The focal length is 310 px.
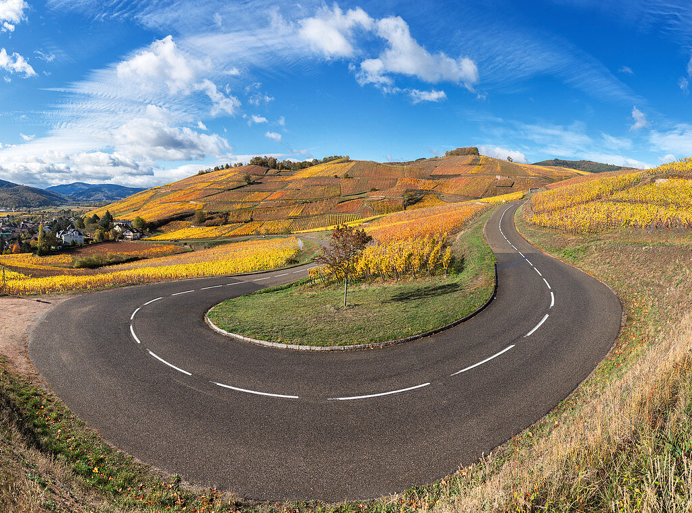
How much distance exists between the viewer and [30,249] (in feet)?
206

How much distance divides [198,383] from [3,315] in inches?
603

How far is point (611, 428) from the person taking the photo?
507cm

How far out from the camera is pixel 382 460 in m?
6.70

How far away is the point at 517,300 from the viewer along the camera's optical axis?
619 inches

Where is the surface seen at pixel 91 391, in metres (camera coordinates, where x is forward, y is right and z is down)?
(9.82, -8.06, 4.26)

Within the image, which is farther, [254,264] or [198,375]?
[254,264]

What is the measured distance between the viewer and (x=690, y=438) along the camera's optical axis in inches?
180

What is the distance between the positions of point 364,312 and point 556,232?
24.6 meters

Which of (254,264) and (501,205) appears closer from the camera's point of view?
(254,264)

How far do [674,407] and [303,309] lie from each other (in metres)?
13.9

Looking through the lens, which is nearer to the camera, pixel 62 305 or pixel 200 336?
pixel 200 336

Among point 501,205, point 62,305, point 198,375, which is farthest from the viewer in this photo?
point 501,205

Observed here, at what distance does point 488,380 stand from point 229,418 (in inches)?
293

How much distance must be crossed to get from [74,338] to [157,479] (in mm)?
11180

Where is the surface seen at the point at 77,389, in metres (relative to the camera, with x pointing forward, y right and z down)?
(9.91, -8.57, 4.26)

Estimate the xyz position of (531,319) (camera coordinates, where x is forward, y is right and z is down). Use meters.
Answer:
(13.35, 7.97, 2.71)

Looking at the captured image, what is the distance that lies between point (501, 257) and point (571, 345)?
14.7 m

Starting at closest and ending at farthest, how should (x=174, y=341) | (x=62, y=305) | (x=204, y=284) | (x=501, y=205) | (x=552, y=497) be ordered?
(x=552, y=497)
(x=174, y=341)
(x=62, y=305)
(x=204, y=284)
(x=501, y=205)

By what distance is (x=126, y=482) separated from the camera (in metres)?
6.47

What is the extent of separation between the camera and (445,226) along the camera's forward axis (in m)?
40.4

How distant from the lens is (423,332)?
12533mm

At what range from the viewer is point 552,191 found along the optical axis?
5446cm
